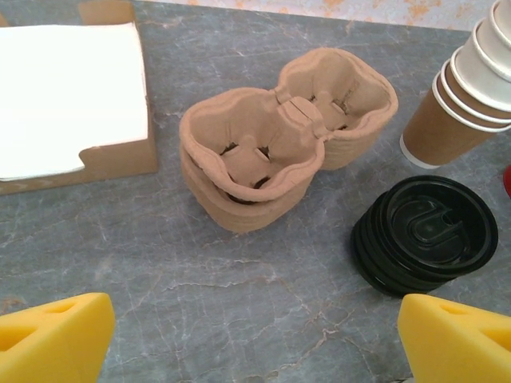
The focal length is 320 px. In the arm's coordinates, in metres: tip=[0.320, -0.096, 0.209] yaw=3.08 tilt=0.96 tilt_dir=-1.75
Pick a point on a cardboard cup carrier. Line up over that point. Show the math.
Cardboard cup carrier: at (263, 152)
Going straight down, the gripper lands at: (221, 343)
Offset right in the picture ≈ 0.028 m
Offset up in the picture ≈ 0.159 m
Picture right, in the arm's axes = (cos(yaw), sin(yaw)) = (cos(3.08), sin(3.08)) = (-0.998, 0.062)
Picture up, in the arm's axes = (-sin(yaw), cos(yaw)) = (-0.062, -0.998)
Move = offset right · picture right + offset up · picture up = 0.028 · (-0.998, 0.062) + 0.159 · (-0.062, -0.998) = (-0.038, -0.157) m
Goal = tip + move = (0.320, -0.096) + (-0.038, -0.157) = (0.282, -0.253) m
Length of the move = √((-0.038)² + (-0.157)²) = 0.162 m
Lined up already (within 0.02 m)? 0.162 ≥ 0.02, so no
